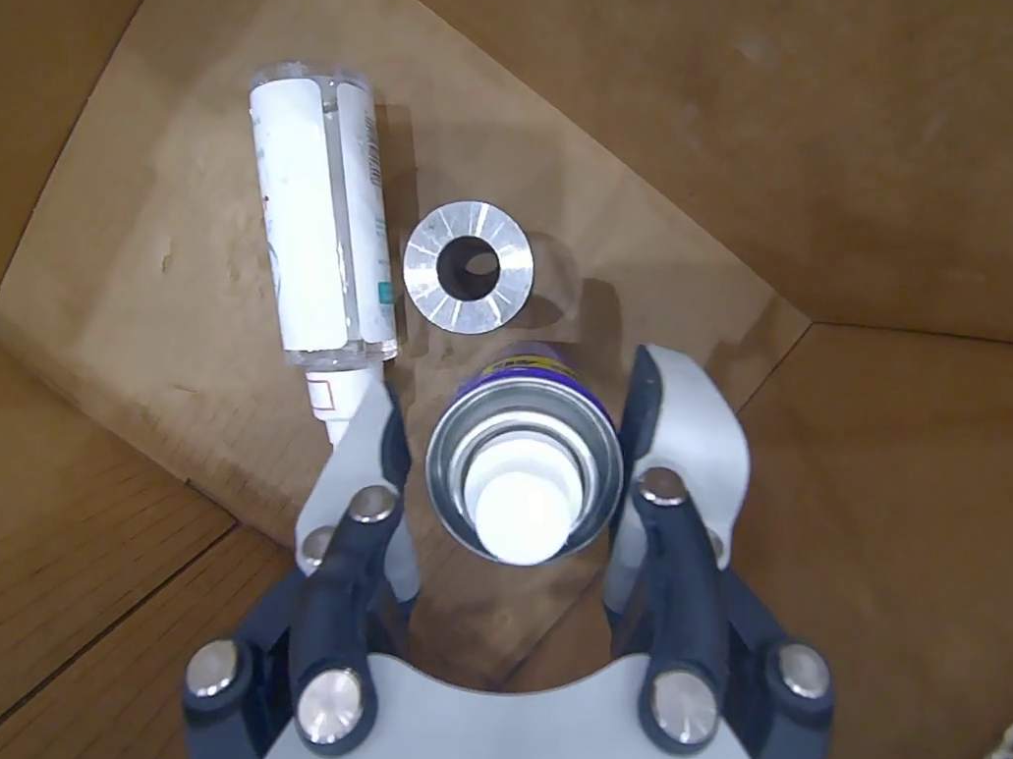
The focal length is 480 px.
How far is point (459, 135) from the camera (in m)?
0.18
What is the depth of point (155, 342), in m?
0.19
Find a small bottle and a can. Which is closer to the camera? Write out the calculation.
Small bottle: at (315, 139), depth ≈ 14.8 cm
Can: at (526, 463), depth ≈ 8.3 cm
Comparison: 8.3 < 14.8
Answer: can
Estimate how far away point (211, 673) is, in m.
0.06
